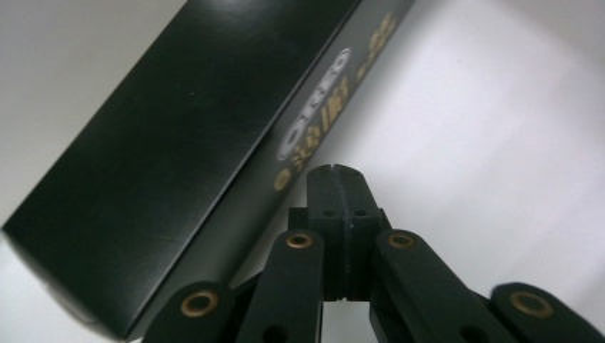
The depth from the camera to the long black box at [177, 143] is 0.084 metres.
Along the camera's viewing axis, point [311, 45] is 0.087 metres out.
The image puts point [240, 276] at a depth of 0.110 metres.
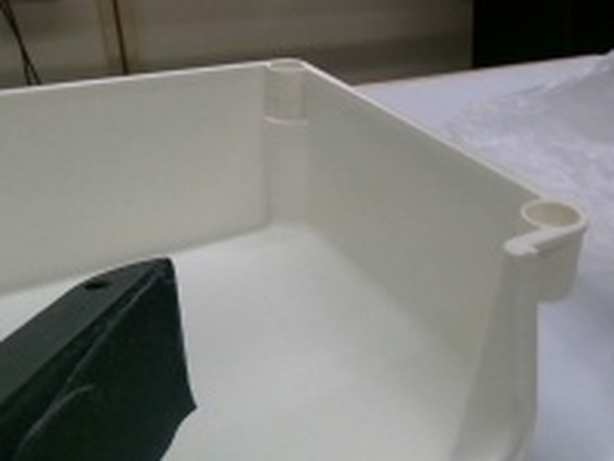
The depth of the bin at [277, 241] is 0.328 metres.
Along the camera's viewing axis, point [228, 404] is 0.235 metres out.
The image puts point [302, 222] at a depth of 0.333 metres.
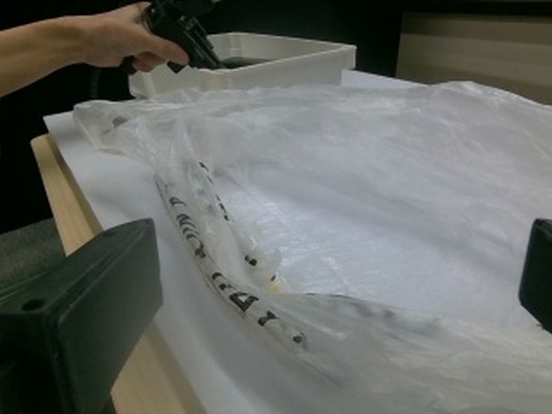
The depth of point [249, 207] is 0.296 metres.
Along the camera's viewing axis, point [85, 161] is 0.407 metres out.
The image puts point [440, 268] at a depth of 0.220 metres.
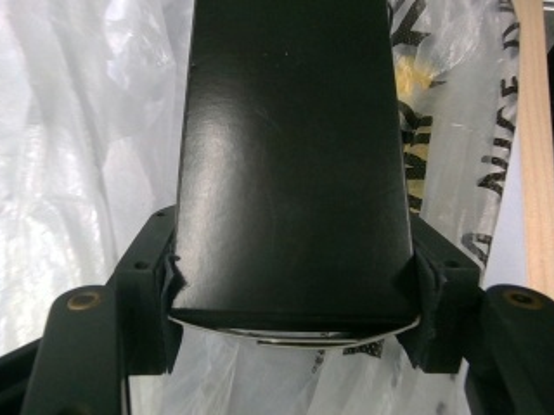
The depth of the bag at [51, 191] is 0.160 metres.
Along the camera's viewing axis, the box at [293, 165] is 0.076 metres out.
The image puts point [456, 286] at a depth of 0.063 metres.
